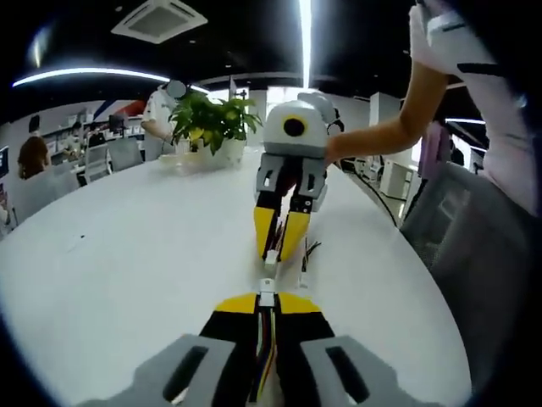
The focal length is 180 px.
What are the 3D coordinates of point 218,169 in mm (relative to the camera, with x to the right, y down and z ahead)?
(-204, -171, 688)

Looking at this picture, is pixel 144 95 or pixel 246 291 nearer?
pixel 246 291

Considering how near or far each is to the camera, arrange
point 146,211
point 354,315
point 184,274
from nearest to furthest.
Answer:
point 354,315, point 184,274, point 146,211

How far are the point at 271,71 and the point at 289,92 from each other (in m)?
1.033

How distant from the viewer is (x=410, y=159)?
3.623 metres

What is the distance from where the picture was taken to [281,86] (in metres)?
4.837

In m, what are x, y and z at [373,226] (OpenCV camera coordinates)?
(0.205, 0.029, 0.305)

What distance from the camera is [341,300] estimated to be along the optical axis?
0.513 feet

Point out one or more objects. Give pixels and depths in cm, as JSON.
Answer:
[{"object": "round white table", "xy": [127, 246], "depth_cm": 20.7}, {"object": "potted plant", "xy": [212, 123], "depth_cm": 57.6}]

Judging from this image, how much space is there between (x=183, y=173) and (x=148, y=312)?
60.1 centimetres

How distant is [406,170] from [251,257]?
4.080 m

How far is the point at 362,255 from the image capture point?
22.5 centimetres

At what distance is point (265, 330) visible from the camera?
0.312ft

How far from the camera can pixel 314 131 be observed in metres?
0.183

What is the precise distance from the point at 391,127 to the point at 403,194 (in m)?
3.948

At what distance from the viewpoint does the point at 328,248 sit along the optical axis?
0.789 feet

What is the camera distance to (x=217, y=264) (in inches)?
7.89

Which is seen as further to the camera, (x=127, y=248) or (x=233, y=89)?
(x=233, y=89)
